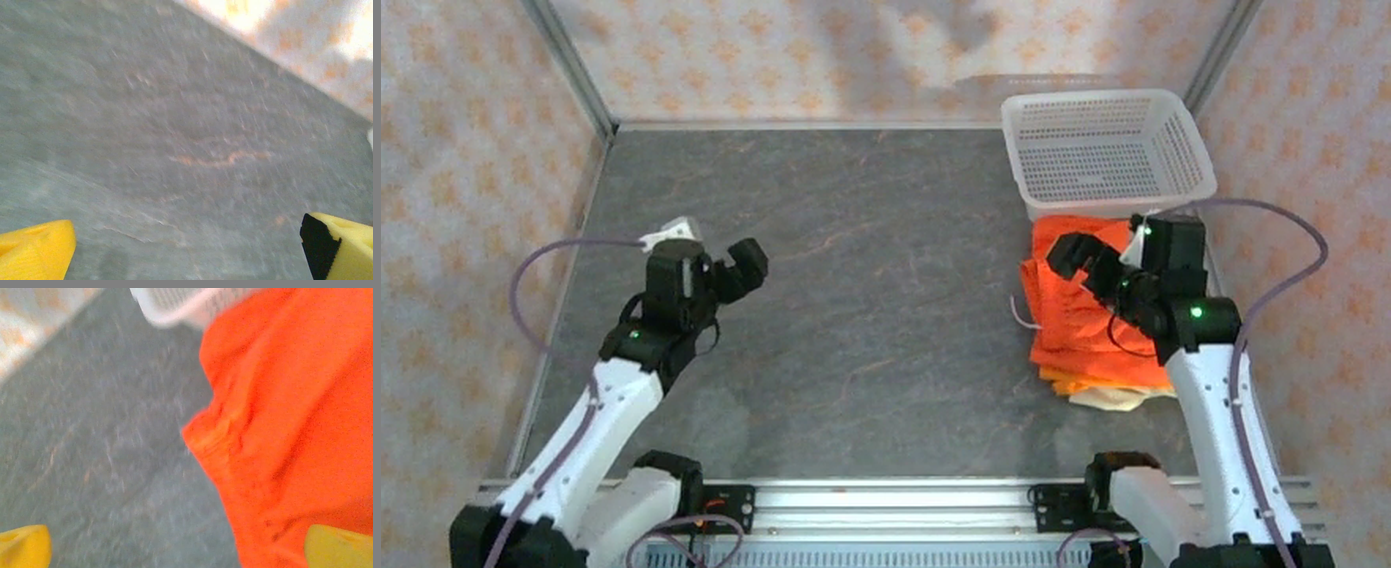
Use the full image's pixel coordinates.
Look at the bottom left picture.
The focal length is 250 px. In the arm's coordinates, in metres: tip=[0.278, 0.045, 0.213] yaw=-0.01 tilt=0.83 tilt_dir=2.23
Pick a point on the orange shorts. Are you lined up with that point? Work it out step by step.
Orange shorts: at (291, 425)
Spot straight below the gripper: (261, 511)
Gap right in the picture ≈ 0.025 m
Gap up in the picture ≈ 0.058 m
Picture right, in the arm's axes = (cos(yaw), sin(yaw)) = (cos(-0.01), sin(-0.01)) = (1.000, -0.010)
Picture up, in the arm's axes = (-sin(yaw), cos(yaw)) = (0.010, 1.000)
Move = gap right · picture right + gap up · picture up = 0.025 · (1.000, -0.010) + 0.058 · (0.010, 1.000) = (0.026, 0.058) m
Target = tip + move = (0.278, 0.045) + (0.026, 0.058) = (0.304, 0.103) m
Distance to move = √(0.026² + 0.058²) = 0.064 m
Lined up (within 0.02 m)? 0.064 ≥ 0.02, so no
